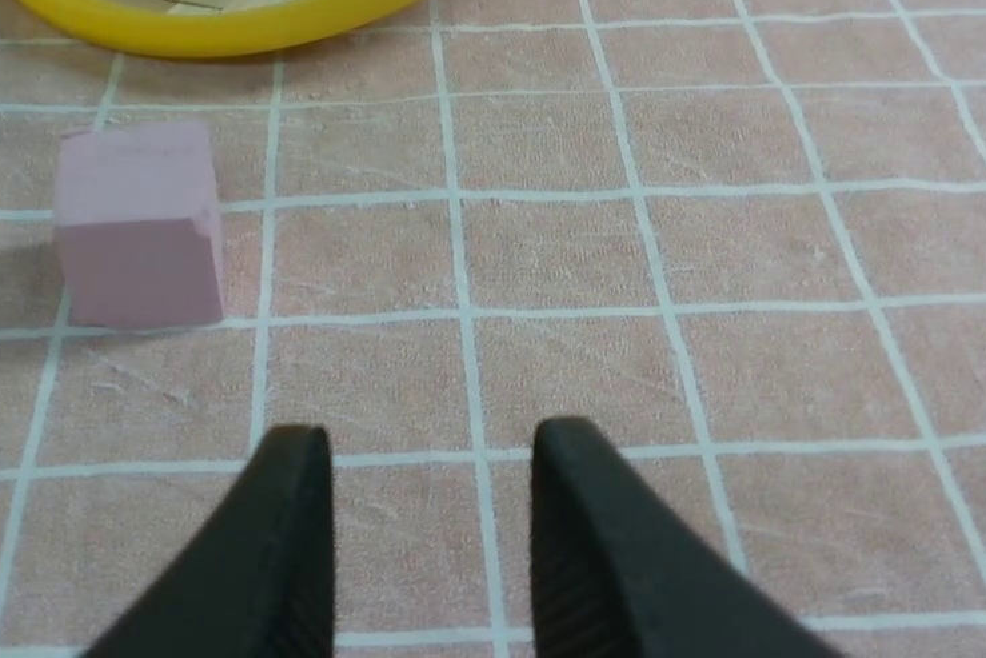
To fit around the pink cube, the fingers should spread 4 centimeters.
